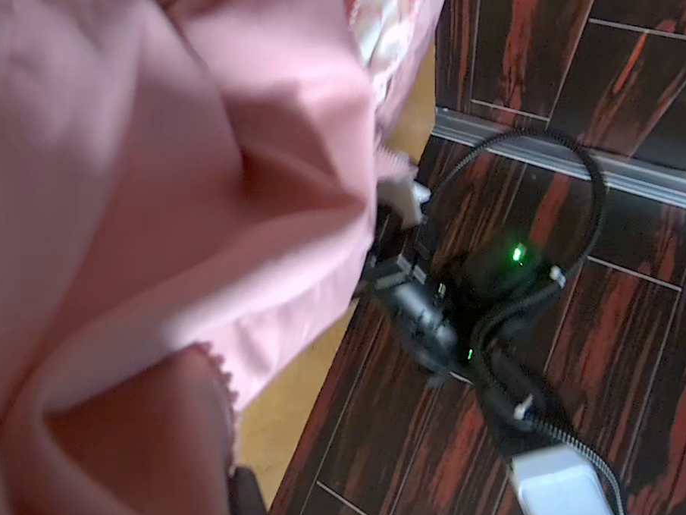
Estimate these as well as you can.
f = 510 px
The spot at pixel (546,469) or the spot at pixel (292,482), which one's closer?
The spot at pixel (546,469).

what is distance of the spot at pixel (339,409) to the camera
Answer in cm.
The spot at pixel (339,409) sits about 84.0 centimeters away.

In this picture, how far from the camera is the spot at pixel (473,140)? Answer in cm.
Depth: 91.2 centimeters.

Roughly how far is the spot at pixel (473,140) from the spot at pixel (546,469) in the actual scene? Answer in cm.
56.6 centimeters

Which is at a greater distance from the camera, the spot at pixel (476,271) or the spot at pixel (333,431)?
The spot at pixel (333,431).

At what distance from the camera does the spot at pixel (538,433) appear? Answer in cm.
The depth is 45.4 centimeters.

